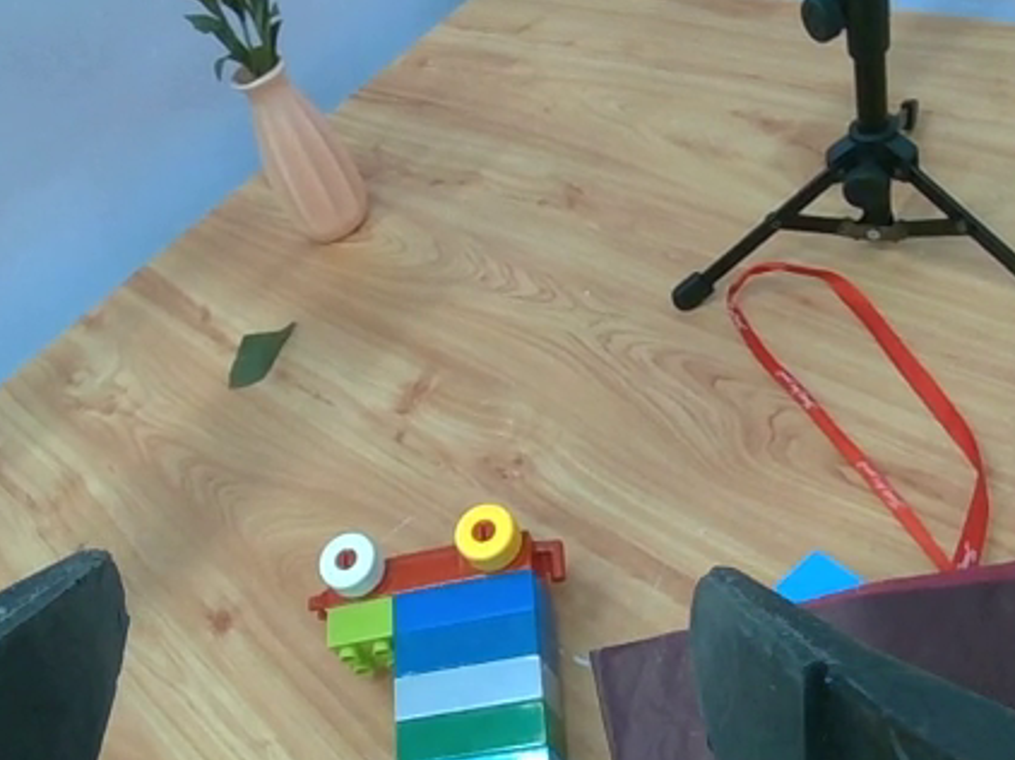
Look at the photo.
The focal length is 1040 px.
If you pull the vase toward the centre of the photo, on which side of it are you, right or left? right
Suppose the arm on whichever side of the frame is closer handles the vase. Is that the right-side arm? no
